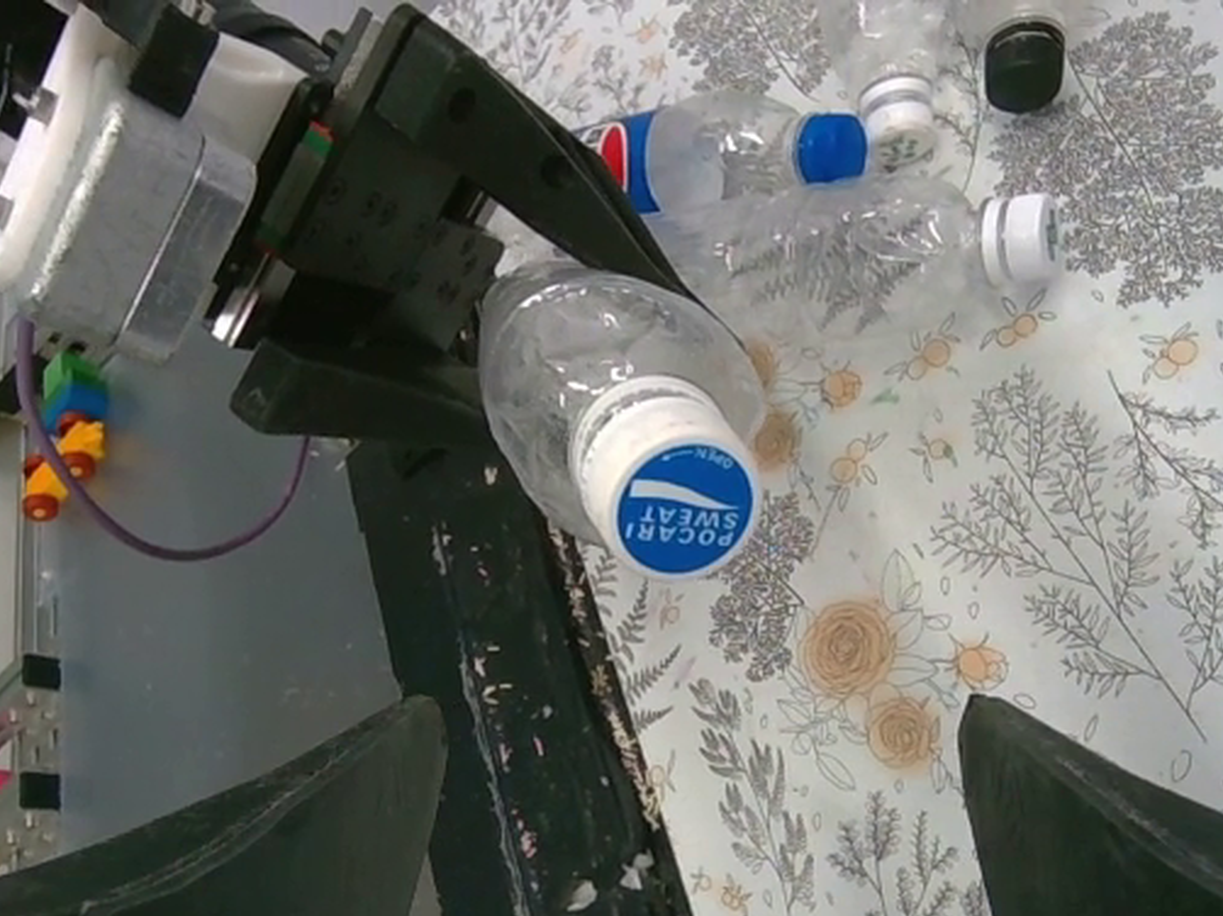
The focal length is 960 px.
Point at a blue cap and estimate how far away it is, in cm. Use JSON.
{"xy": [831, 140], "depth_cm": 40.2}
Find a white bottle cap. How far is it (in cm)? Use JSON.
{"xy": [663, 468], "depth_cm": 15.8}
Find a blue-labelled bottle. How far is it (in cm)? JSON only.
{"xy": [727, 144], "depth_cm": 42.3}
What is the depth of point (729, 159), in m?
0.425
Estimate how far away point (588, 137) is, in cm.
46.7
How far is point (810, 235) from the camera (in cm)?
42.5
